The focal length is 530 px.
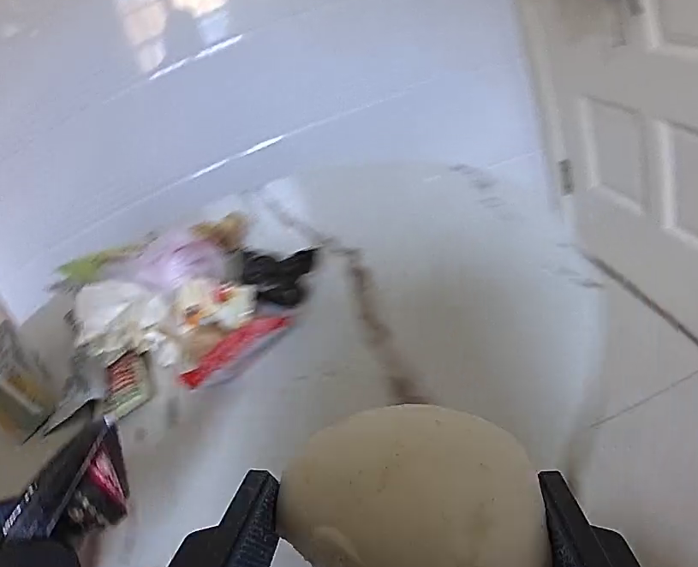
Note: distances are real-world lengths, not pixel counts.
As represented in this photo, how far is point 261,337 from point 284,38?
1137 mm

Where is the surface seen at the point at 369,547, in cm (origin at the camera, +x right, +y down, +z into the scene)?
(0.3, 5.0, 9.3)

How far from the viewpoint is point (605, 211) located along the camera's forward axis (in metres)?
1.242

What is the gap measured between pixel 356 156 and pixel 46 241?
0.876 metres

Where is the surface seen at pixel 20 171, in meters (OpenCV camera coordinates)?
(-0.877, -0.323, 1.200)

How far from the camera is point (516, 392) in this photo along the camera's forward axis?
0.613 ft

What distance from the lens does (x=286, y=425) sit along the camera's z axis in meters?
0.217

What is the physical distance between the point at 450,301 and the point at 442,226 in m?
0.087

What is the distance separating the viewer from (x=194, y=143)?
4.188 feet

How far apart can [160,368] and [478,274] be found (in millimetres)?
187

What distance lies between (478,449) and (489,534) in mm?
20

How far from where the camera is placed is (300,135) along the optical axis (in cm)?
132.1

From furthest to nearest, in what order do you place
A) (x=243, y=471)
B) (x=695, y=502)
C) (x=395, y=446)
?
(x=695, y=502) → (x=243, y=471) → (x=395, y=446)

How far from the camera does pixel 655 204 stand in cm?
101.3

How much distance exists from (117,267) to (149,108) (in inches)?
41.18

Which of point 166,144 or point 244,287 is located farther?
point 166,144

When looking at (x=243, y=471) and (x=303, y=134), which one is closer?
(x=243, y=471)

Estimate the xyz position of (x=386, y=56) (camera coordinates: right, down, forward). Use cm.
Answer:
(8.5, -58.6, 127.6)

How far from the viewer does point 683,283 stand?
0.997 metres

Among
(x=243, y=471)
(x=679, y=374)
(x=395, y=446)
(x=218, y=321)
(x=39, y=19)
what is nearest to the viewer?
(x=395, y=446)

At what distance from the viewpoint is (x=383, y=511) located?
0.314 feet

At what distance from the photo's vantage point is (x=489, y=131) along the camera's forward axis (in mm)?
1408

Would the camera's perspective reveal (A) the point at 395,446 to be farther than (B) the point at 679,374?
No
